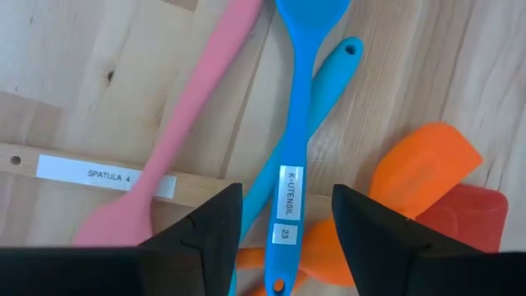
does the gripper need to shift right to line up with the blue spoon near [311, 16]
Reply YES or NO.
YES

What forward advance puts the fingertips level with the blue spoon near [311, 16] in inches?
2.5 inches

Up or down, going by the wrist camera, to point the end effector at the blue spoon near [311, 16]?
up

